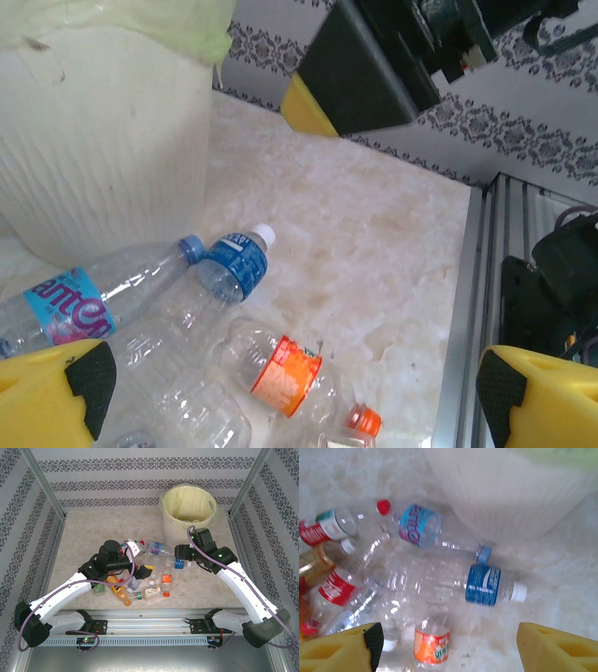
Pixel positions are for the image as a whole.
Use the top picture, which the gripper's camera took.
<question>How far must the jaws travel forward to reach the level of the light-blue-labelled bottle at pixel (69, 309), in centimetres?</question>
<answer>17.0</answer>
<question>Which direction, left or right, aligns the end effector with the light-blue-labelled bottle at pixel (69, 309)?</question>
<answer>left</answer>
